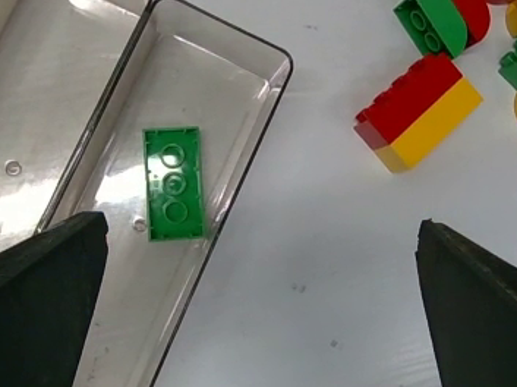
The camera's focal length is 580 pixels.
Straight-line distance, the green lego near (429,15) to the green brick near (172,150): 17 cm.
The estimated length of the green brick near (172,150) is 6 cm.
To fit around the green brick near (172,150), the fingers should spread 3 cm.
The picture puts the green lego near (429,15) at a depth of 34 cm.
